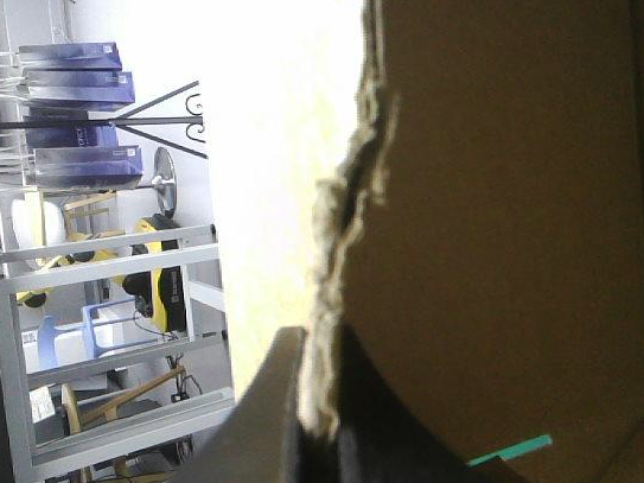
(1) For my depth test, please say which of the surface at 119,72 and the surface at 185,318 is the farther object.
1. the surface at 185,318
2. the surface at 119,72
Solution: 1
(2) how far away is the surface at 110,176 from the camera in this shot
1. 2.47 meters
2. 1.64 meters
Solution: 1
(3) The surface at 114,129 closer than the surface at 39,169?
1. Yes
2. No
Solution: 2
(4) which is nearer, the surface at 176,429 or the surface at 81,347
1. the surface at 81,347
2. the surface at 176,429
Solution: 2
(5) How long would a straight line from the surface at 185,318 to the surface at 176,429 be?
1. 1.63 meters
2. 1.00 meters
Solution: 1
